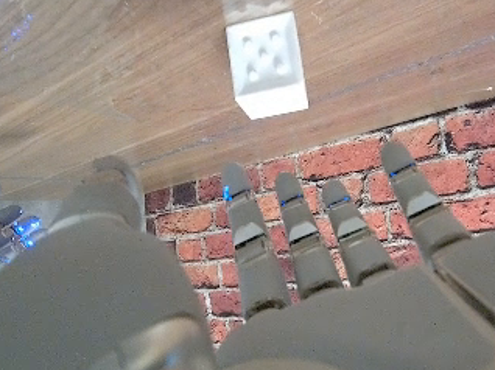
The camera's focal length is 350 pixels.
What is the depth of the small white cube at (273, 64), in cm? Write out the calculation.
Physical size ≈ 5.2 cm
Opposite edges: (232, 71), (301, 60)
Size in the image = √((301 - 232)² + (71 - 60)²) = 70 px
Distance from the camera = focal length · physical size / size in the image = 350 · 5.2 / 70 = 26.0 cm
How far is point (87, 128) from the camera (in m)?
0.42
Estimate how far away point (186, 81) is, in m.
0.34
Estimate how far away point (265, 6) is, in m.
0.24
